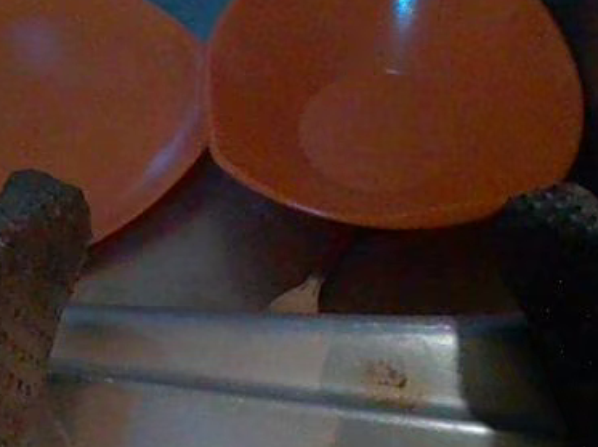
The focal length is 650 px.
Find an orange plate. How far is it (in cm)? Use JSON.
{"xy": [393, 92], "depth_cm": 35.8}
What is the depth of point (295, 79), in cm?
36.4
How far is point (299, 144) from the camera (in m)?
0.35
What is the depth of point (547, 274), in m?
0.09
